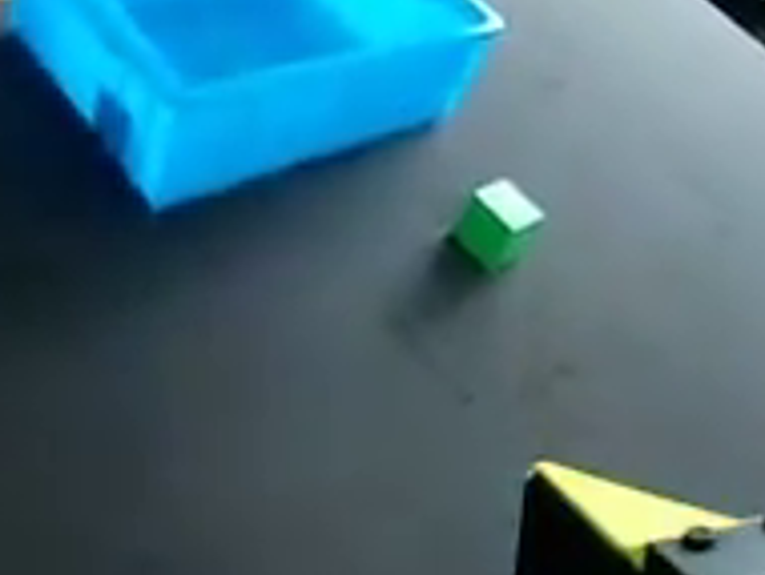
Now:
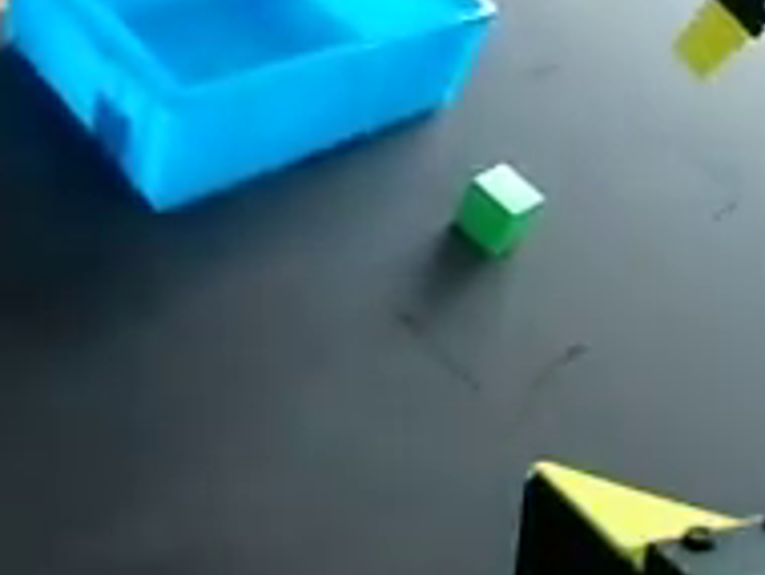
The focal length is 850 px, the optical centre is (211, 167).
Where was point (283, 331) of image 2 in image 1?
[279, 336]
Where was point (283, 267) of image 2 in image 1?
[281, 272]
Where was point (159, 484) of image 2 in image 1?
[148, 485]
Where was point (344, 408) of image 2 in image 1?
[337, 416]
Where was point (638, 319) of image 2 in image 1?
[632, 340]
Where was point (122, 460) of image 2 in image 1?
[113, 459]
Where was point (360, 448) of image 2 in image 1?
[352, 457]
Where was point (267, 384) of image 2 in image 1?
[261, 388]
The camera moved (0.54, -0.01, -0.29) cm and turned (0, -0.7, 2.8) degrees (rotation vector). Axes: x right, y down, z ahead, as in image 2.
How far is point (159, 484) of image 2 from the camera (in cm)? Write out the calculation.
In image 1: (148, 485)
Lens distortion: too large to triangulate
Depth by eye ≈ 28.5 cm
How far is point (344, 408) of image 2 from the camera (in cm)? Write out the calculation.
In image 1: (337, 416)
Lens distortion: too large to triangulate
Depth by eye ≈ 32.3 cm
